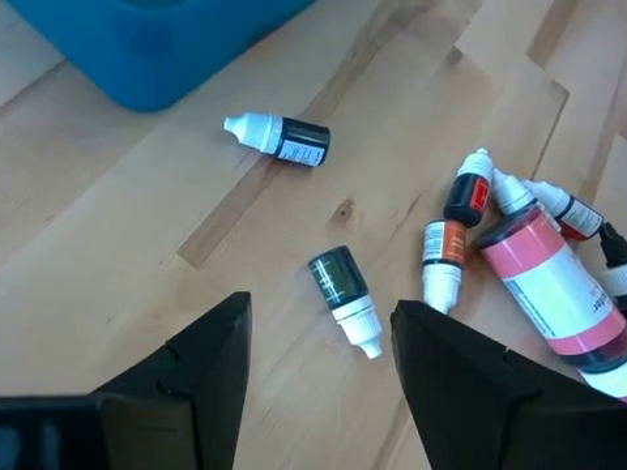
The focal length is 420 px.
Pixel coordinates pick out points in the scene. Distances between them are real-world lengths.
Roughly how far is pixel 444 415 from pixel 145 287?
12.4cm

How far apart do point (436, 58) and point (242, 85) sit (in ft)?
0.438

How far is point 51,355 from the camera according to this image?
144mm

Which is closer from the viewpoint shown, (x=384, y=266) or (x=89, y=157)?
(x=89, y=157)

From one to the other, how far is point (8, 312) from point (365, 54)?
0.722 feet

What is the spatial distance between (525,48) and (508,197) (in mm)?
141

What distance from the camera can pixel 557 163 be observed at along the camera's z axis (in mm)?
279

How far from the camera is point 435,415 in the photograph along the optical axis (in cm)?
8.4

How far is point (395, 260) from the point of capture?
210 millimetres

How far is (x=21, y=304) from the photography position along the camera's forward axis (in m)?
0.145

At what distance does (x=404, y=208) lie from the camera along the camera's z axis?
223 mm

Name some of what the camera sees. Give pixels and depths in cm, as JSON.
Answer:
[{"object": "dark green bottle", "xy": [345, 297], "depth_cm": 17.8}, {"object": "large pink-bodied bottle", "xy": [554, 290], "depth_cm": 20.2}]

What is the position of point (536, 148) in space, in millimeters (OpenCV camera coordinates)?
(141, -55, 277)

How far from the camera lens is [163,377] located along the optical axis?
0.061 meters

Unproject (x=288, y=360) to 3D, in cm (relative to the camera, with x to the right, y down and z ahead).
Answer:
(-1.1, 5.2, 17.4)

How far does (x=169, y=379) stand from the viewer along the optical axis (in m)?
0.061

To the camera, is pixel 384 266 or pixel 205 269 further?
pixel 384 266

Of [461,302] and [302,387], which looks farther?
[461,302]
